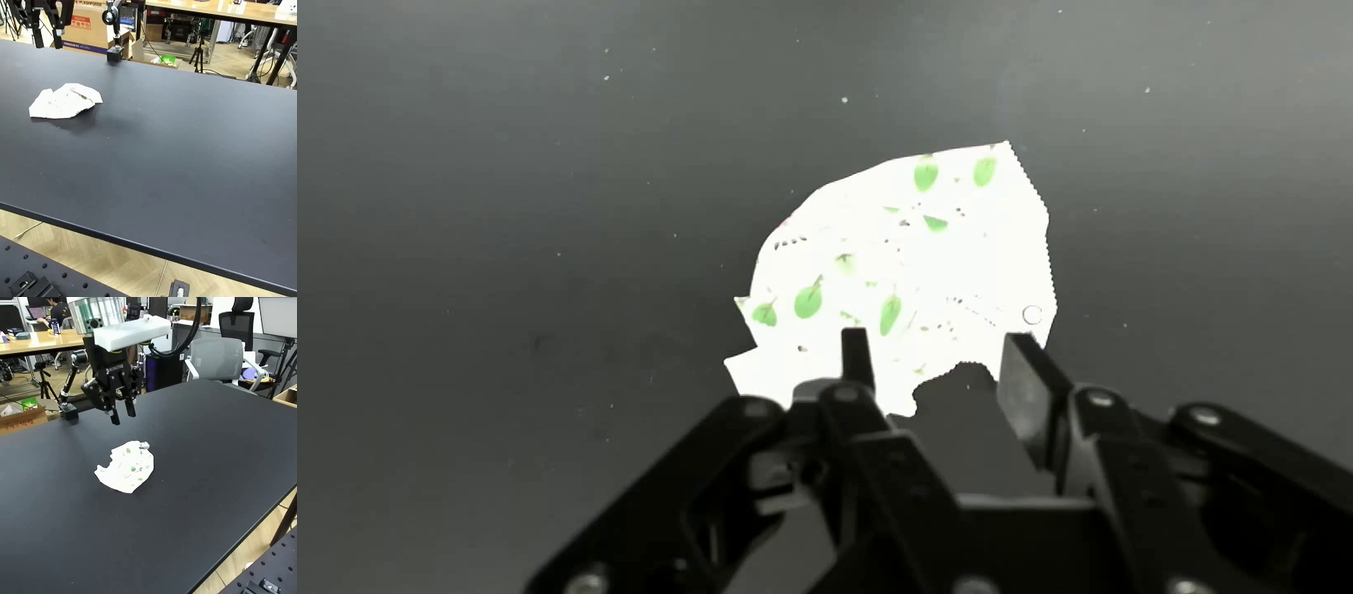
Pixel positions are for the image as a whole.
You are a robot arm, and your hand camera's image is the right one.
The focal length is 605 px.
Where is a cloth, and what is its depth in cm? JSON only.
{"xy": [957, 264], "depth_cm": 30.9}
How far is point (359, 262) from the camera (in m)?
0.33
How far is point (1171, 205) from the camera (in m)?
0.30
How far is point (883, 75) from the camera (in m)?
0.30
